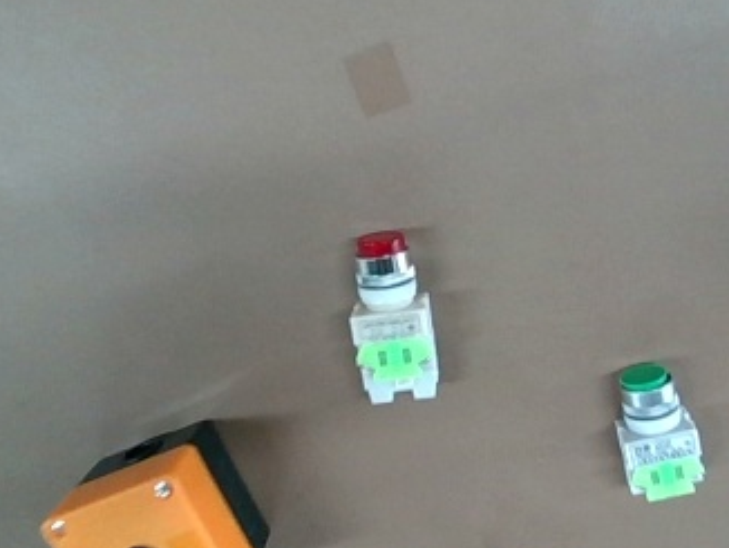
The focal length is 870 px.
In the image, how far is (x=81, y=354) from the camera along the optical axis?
46.0 centimetres

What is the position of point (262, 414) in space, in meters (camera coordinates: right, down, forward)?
(-0.052, 0.074, 0.459)

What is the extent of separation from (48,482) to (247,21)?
267 millimetres

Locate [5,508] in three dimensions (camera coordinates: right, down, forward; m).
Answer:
(-0.195, 0.129, 0.489)

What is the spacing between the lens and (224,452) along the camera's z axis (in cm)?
46.3

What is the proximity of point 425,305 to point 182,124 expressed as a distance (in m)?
0.144

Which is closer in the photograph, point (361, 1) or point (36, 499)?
point (361, 1)

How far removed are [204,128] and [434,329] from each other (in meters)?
0.148

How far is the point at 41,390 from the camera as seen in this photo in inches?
18.41

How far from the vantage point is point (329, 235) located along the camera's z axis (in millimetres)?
429

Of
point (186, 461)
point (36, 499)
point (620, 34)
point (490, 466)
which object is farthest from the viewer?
point (36, 499)

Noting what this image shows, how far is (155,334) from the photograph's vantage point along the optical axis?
0.453 m

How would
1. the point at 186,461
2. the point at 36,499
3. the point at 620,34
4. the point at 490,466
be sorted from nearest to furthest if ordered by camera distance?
the point at 620,34, the point at 186,461, the point at 490,466, the point at 36,499

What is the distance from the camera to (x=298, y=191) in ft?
1.395

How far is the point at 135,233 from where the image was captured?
1.443 feet

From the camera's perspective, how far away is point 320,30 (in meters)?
0.404

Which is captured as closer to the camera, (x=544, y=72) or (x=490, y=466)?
(x=544, y=72)

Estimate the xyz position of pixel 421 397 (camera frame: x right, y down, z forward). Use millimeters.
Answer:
(29, 61, 426)

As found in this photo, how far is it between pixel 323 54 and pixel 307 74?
0.012m

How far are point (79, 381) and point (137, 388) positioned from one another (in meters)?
0.030

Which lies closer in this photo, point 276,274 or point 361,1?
point 361,1

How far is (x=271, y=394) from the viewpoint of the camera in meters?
0.455

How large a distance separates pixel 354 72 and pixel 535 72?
0.084 meters
